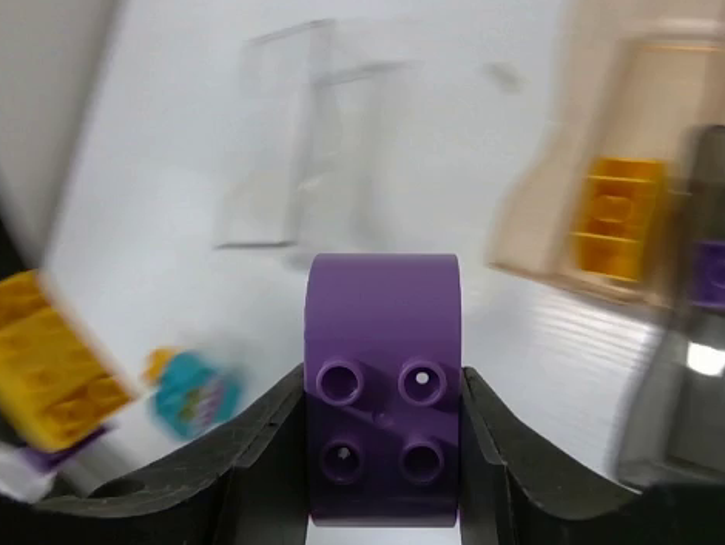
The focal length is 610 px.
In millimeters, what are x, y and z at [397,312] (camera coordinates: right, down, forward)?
(7, 8, 121)

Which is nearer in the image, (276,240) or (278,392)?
(278,392)

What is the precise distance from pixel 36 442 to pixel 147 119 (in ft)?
1.683

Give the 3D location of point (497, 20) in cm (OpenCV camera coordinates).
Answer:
(9.2, -17.0, 41.0)

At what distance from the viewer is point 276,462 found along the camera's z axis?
0.328ft

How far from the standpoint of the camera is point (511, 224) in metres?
0.372

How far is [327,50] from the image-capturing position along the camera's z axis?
0.512 meters

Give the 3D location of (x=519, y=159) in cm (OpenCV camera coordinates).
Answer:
(9.9, -7.1, 37.9)

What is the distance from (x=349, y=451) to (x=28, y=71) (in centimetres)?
74.8

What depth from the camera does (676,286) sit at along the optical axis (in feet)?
0.868

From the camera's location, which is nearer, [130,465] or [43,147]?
[130,465]

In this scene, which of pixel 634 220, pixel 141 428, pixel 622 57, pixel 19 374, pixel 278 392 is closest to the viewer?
pixel 278 392

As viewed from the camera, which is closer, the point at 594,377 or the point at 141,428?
the point at 594,377

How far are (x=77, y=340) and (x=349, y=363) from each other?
0.490 feet

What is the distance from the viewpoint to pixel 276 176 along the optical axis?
0.521 metres

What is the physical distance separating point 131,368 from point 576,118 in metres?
0.467

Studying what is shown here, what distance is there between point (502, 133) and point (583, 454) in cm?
20.5

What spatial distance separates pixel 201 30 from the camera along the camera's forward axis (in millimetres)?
638

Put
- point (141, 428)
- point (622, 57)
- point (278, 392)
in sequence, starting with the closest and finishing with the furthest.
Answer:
point (278, 392) < point (622, 57) < point (141, 428)

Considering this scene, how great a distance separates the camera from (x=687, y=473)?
0.925ft

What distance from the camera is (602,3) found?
0.361 m

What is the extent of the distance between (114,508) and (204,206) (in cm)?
53.6

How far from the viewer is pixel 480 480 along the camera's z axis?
0.279 ft
